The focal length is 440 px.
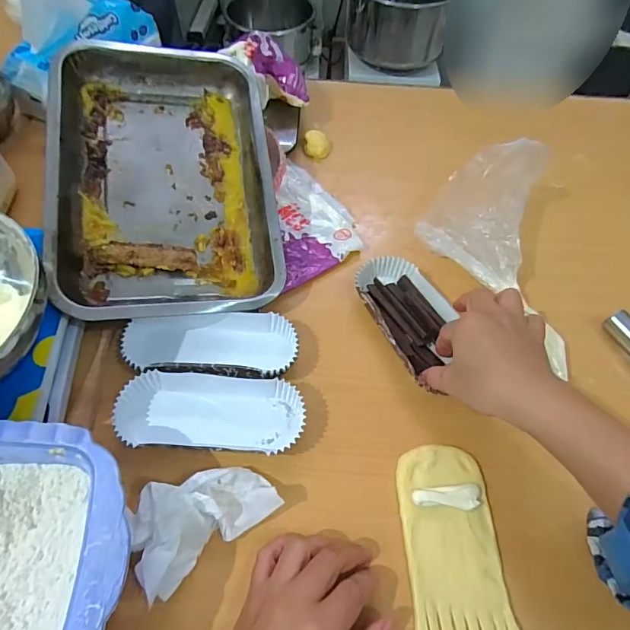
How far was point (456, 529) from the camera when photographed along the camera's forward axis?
0.334 meters

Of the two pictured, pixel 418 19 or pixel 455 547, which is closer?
pixel 455 547

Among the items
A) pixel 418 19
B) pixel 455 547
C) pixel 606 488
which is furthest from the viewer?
pixel 418 19

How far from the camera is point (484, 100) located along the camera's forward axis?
1.516 meters

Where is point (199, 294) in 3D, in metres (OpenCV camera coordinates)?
(-0.112, -0.020, 0.432)

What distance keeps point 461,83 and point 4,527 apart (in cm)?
218.8

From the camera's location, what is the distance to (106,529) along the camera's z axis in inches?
10.56

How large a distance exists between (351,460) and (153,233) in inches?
11.15

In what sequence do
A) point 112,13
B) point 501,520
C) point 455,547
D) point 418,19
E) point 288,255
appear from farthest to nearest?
point 418,19
point 112,13
point 288,255
point 501,520
point 455,547

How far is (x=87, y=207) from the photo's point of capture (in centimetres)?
42.3

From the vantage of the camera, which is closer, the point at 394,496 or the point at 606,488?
the point at 606,488

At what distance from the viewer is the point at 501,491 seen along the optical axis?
388 millimetres

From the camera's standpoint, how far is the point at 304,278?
1.495 ft

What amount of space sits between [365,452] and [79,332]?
0.273 m

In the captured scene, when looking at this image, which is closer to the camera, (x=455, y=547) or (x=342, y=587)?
(x=342, y=587)

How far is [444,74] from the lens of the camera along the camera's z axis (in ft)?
6.367

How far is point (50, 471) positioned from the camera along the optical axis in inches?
12.53

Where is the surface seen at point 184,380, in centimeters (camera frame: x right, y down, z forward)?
(-11.4, 5.8, 38.7)

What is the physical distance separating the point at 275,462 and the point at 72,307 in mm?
214

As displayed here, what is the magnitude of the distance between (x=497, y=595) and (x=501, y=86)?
1594 millimetres

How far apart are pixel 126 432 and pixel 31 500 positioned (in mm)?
74

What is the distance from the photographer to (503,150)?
0.441 meters

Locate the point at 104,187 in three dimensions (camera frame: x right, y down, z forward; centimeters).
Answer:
(-20.9, -12.7, 43.9)
